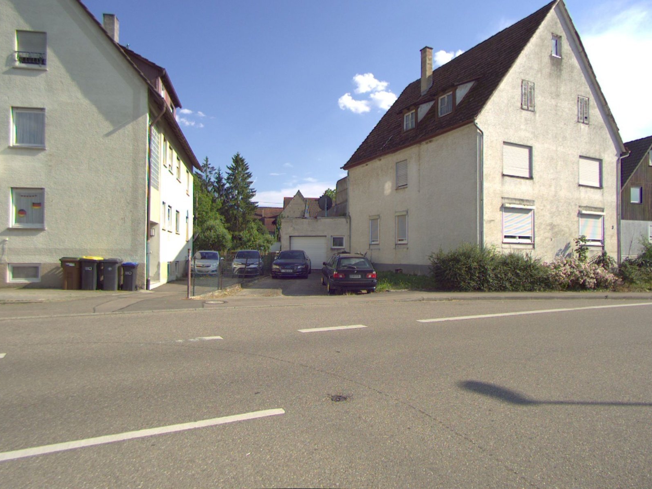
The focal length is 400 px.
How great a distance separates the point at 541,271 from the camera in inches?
623

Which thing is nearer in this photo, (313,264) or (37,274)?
(37,274)

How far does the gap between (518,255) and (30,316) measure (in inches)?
619

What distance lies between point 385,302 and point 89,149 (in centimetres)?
1130

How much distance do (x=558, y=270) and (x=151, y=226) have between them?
16236 millimetres

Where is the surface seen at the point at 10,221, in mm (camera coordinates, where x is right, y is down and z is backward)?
(-10919, -778, -13294)

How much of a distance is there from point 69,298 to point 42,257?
455 cm

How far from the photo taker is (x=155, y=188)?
1628 cm

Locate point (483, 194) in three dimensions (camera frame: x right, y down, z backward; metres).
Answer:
(6.54, -1.98, -17.13)

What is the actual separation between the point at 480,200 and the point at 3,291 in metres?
17.2

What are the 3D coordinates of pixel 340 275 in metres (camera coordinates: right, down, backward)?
(0.49, 1.06, -14.49)

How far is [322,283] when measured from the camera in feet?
57.9

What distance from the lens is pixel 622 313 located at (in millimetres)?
10136

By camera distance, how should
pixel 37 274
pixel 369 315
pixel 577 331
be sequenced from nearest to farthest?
pixel 577 331 < pixel 369 315 < pixel 37 274

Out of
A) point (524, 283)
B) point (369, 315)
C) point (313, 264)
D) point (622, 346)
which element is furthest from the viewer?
point (313, 264)

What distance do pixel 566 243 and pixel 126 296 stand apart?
19.1m

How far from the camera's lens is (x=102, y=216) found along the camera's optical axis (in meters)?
13.7

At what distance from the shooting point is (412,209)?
66.1 ft

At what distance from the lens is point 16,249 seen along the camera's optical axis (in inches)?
519

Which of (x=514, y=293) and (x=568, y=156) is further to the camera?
(x=568, y=156)

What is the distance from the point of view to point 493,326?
7.99m

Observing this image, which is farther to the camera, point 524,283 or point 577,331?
point 524,283

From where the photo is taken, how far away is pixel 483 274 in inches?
594
